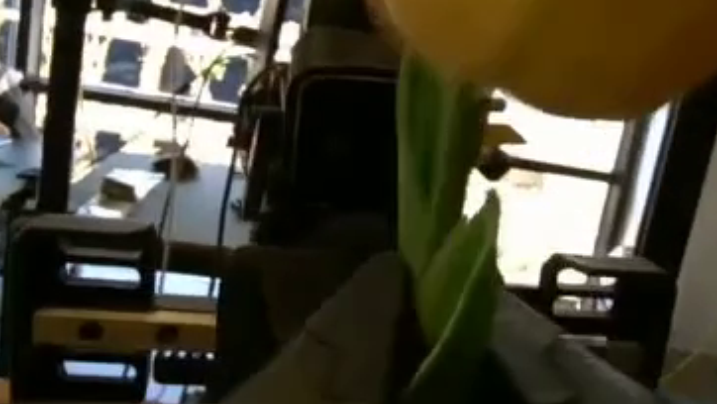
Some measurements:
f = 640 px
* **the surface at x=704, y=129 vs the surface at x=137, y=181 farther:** surface at x=137, y=181
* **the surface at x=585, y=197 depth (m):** 3.34
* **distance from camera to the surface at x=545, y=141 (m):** 3.26
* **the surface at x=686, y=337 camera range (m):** 3.44
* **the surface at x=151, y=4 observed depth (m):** 1.07
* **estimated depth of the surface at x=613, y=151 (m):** 3.29
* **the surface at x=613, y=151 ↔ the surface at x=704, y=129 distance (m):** 2.93
